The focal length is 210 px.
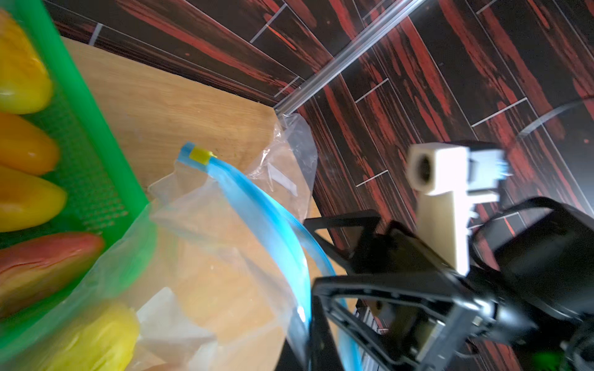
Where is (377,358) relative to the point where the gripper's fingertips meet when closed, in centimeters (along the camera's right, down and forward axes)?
(4.8, 5.4, 4.0)

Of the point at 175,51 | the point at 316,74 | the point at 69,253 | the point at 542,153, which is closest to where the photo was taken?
the point at 69,253

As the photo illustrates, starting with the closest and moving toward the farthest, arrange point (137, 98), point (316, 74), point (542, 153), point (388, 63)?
point (137, 98) < point (542, 153) < point (388, 63) < point (316, 74)

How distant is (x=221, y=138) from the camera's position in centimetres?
48.9

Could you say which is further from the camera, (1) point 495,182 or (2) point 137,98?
(2) point 137,98

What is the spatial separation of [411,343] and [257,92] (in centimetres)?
66.2

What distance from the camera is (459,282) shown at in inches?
5.43

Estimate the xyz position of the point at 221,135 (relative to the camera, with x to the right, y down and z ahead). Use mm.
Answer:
(-197, -115, 493)

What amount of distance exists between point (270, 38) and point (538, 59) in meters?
0.597

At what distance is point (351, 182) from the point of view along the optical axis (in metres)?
0.672

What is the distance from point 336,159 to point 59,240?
2.010 ft

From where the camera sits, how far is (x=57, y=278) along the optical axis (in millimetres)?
183

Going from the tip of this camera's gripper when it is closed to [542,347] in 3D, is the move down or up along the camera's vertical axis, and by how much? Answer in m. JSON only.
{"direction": "down", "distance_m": 0.065}

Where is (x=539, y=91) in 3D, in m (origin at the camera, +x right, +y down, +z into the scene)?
(0.523, -0.202, 0.462)

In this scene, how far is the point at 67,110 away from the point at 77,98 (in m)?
0.015

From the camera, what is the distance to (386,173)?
0.622 m

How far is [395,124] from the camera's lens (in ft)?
1.964

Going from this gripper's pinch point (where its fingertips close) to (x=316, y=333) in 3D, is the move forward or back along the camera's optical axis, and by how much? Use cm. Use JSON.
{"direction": "back", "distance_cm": 2.5}

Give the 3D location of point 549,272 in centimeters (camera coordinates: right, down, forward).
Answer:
(17.5, 5.6, 14.7)

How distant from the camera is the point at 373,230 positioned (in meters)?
0.212

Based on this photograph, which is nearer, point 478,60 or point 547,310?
point 547,310

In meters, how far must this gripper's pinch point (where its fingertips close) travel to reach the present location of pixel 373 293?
0.065

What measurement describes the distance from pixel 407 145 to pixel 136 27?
634mm

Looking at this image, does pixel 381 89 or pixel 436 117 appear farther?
pixel 381 89

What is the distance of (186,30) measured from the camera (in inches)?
14.99

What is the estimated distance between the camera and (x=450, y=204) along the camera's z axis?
0.493 ft

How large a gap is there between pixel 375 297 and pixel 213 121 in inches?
19.31
